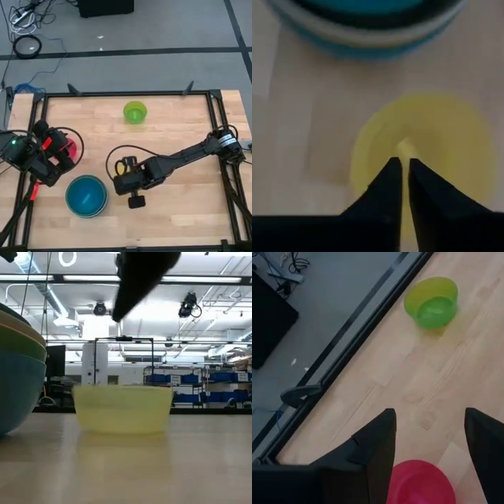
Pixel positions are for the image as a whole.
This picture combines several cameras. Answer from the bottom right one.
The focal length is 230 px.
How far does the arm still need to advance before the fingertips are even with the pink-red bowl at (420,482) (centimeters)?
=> Along the gripper's pointing direction, the pink-red bowl at (420,482) lies ahead of the fingertips by 18.9 cm.
